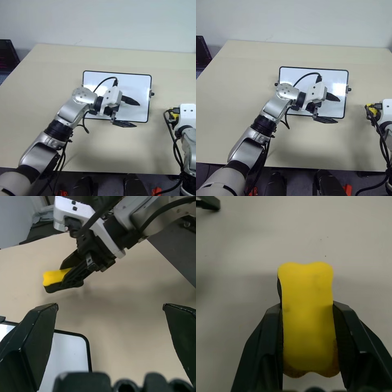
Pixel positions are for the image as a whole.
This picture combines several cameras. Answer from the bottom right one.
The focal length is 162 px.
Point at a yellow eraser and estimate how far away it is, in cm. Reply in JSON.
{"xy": [307, 318], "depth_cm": 8.5}
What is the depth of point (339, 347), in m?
0.076
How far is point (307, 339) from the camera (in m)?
0.080
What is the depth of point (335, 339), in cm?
8.0
